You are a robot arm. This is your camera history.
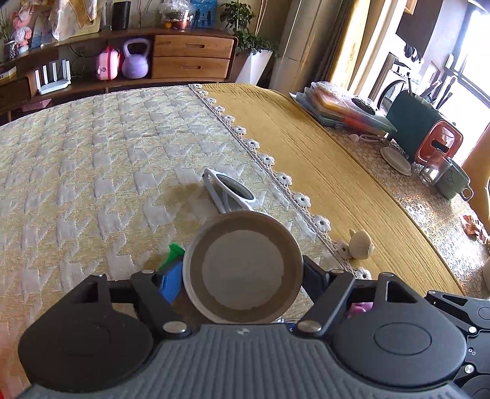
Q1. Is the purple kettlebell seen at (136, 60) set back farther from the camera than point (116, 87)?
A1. Nope.

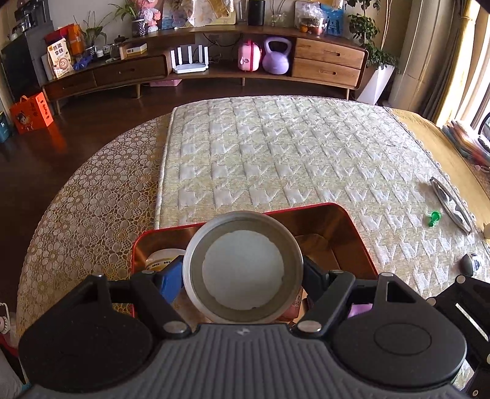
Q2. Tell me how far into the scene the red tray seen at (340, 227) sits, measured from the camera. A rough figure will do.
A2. Approximately 20 cm.

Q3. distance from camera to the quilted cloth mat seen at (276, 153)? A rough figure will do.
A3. Approximately 33 cm.

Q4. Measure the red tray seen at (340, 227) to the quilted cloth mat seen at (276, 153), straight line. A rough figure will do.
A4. Approximately 17 cm.

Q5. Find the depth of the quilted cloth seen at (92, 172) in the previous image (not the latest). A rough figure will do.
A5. Approximately 21 cm.

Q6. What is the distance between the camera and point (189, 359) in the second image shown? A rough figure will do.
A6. Approximately 5 cm.

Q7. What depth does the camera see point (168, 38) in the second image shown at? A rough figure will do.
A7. Approximately 122 cm.

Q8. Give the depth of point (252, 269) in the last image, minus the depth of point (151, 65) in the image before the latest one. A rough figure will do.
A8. -100 cm.

